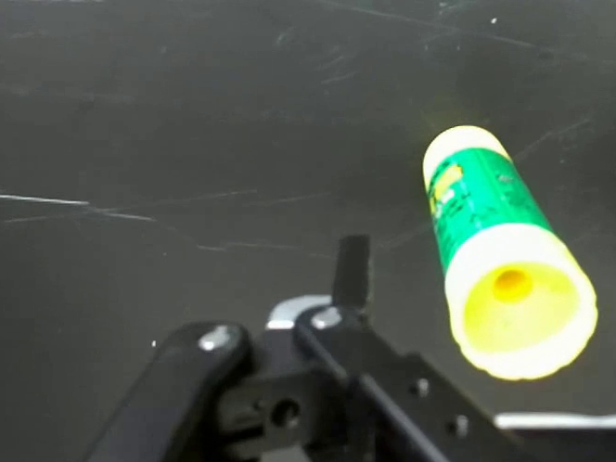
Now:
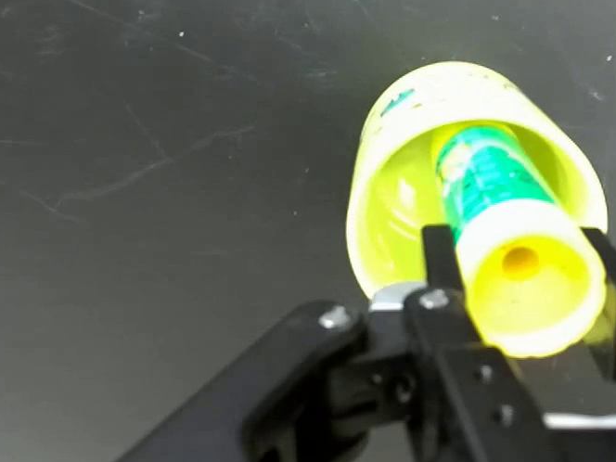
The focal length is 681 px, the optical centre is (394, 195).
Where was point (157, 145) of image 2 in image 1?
hidden
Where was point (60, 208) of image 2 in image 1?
hidden
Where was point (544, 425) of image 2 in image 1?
on the gripper
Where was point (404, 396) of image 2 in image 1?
on the gripper
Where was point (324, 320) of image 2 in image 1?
on the gripper
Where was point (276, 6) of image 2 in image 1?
out of view
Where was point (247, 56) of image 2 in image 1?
[576, 30]
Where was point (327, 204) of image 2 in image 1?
out of view
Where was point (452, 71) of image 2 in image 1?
out of view
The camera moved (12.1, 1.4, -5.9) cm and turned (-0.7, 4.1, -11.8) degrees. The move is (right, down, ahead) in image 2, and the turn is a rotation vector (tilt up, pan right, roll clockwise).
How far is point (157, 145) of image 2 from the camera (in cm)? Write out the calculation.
In image 1: hidden, so can't triangulate
Depth ≈ 31.2 cm
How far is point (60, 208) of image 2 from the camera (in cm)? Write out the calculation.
In image 1: hidden, so can't triangulate
Depth ≈ 32.2 cm
